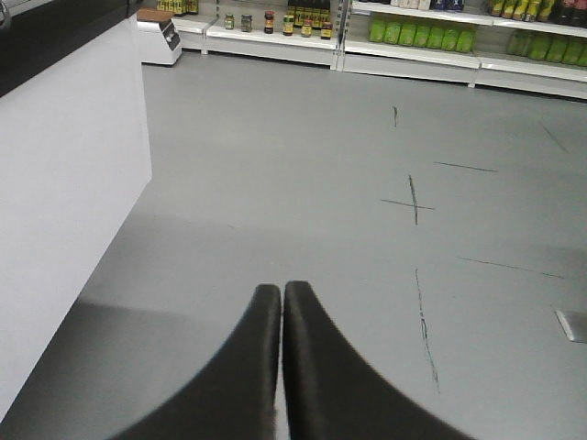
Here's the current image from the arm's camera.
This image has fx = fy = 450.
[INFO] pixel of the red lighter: not in the image
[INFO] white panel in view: yes
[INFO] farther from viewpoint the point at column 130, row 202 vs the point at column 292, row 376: the point at column 130, row 202
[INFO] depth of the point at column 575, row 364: 1258 mm
